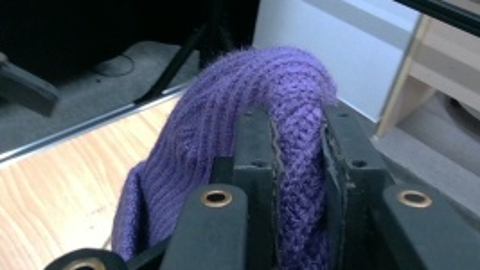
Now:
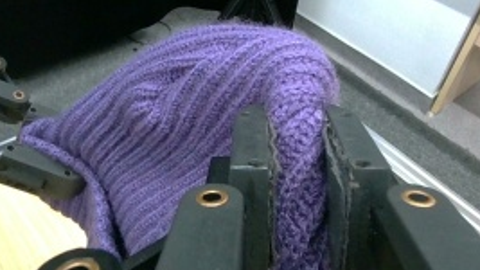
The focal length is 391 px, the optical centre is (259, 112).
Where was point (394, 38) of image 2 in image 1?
[341, 70]
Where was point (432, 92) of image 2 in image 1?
[375, 118]
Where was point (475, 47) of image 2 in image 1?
[409, 77]
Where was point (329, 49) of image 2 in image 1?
hidden
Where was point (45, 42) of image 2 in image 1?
hidden
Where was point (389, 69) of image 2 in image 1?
[337, 98]
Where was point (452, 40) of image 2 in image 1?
[389, 71]
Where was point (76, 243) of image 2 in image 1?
[54, 236]
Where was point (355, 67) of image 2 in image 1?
hidden
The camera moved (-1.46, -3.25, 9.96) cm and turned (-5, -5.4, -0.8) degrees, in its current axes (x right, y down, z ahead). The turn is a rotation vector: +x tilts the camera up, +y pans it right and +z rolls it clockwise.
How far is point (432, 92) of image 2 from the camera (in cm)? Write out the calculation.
Same point in image 1: (375, 118)
Lens distortion: small
Without the rotation = (375, 118) rotated by (5, 5.4, 0.8) degrees = (417, 85)
Disparity in x = 417 - 432 = -15 px
Pixels from centre = 417 - 259 = 158 px
Depth = (focal length * move right - pixels from centre * move ahead) / disparity = (391 * (-1.46) - 158 * 9.96) / (-15) = (-570.86 - 1573.68) / (-15) = -2144.54 / (-15) = 143.0 cm
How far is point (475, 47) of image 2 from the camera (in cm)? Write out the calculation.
Same point in image 1: (409, 77)
Lens distortion: small
Without the rotation = (409, 77) rotated by (5, 5.4, 0.8) degrees = (456, 42)
Disparity in x = 456 - 475 = -19 px
Pixels from centre = 456 - 259 = 197 px
Depth = (focal length * move right - pixels from centre * move ahead) / disparity = (391 * (-1.46) - 197 * 9.96) / (-19) = (-570.86 - 1962.12) / (-19) = -2532.98 / (-19) = 133.3 cm
